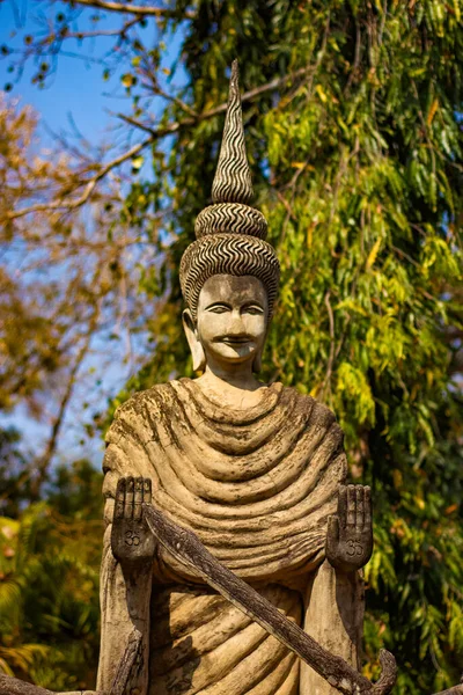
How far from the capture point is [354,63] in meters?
10.6

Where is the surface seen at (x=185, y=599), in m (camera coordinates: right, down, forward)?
(-0.21, 1.14, 5.34)

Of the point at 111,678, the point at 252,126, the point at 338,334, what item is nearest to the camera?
the point at 111,678

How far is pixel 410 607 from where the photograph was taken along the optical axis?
962 cm

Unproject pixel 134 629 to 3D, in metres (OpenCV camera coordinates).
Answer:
(-0.41, 1.20, 5.06)

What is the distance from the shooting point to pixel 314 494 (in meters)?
5.50

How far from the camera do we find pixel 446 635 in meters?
9.62

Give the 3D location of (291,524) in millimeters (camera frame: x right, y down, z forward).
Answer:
(270, 800, 5367)

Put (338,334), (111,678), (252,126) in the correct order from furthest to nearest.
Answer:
(252,126) → (338,334) → (111,678)

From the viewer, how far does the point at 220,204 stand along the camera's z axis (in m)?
6.05

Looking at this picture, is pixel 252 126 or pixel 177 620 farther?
pixel 252 126

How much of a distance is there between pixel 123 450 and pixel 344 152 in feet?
17.0

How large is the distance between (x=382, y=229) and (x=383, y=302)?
604 mm

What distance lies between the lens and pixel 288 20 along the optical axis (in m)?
10.8

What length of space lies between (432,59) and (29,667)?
6996 millimetres

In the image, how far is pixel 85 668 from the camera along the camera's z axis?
40.2 ft

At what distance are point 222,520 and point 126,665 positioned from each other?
31.4 inches

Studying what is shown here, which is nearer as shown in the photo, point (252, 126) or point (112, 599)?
point (112, 599)

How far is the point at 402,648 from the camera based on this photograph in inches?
379

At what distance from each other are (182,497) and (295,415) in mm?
702

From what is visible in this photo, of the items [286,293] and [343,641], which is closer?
[343,641]

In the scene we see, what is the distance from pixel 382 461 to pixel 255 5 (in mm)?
4536

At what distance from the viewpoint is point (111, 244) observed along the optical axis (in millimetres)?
12680
